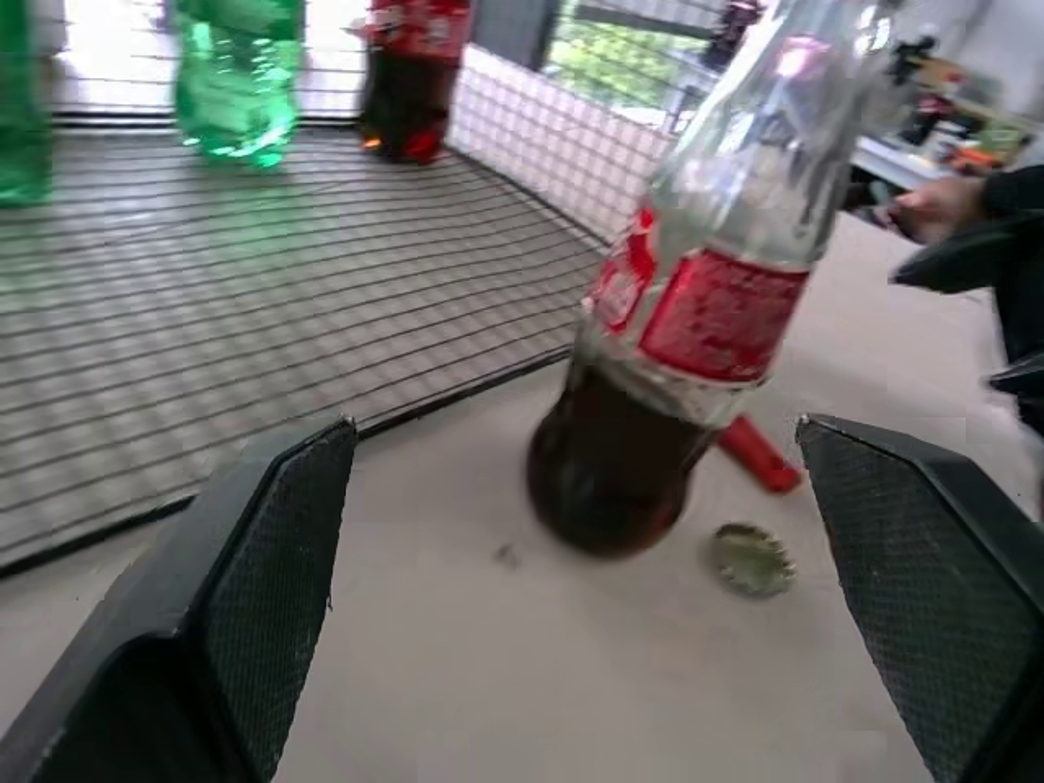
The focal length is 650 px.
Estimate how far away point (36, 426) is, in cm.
17.4
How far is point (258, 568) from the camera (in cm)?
6.7
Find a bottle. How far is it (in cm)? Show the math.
Position in the image: (690, 305)
Endpoints: (635, 220), (794, 306)
Apparent size = sqrt((794 - 635)^2 + (306 - 220)^2) = 181 px
Real size: about 4.7 cm
Depth = focal length * real size / apparent size = 650 * 4.7 / 181 = 16.9 cm
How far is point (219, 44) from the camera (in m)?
0.29
